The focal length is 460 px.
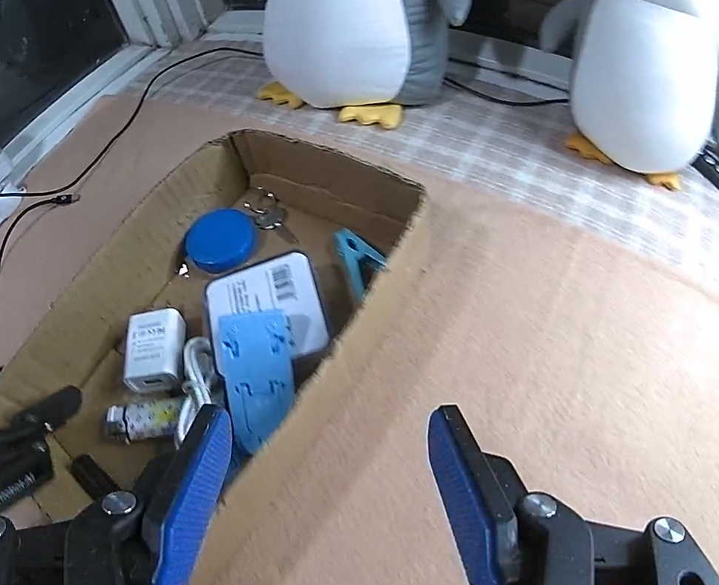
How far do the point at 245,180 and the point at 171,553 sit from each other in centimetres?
31.7

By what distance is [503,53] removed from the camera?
40.9 cm

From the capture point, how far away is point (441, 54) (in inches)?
14.36

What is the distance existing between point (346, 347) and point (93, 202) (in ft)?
1.09

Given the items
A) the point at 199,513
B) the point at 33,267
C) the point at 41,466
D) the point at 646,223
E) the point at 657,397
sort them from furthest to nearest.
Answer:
the point at 33,267
the point at 646,223
the point at 657,397
the point at 41,466
the point at 199,513

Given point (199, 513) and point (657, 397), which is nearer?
point (199, 513)

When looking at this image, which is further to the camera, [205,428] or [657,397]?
[657,397]

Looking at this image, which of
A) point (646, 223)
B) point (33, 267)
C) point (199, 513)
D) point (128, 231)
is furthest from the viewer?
point (33, 267)

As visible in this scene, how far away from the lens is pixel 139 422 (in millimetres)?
242

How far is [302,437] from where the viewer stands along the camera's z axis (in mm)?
218

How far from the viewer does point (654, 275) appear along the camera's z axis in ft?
0.90

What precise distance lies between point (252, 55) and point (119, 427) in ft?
1.54

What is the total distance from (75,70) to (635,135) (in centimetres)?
68.0

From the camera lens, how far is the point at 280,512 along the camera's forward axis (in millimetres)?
225

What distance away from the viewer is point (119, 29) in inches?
21.08

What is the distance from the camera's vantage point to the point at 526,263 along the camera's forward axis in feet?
0.96

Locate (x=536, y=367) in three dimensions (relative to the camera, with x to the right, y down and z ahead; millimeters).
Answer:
(104, 43, 252)

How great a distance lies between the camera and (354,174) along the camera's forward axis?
280 mm

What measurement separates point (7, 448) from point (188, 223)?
20.3 cm

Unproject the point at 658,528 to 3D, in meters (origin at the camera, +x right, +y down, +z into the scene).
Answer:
(0.058, 0.044, 0.065)

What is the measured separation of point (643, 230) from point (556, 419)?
168 millimetres

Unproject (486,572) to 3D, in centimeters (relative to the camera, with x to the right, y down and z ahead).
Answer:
(2.2, 4.7, 6.5)

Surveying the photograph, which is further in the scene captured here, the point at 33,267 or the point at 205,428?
the point at 33,267
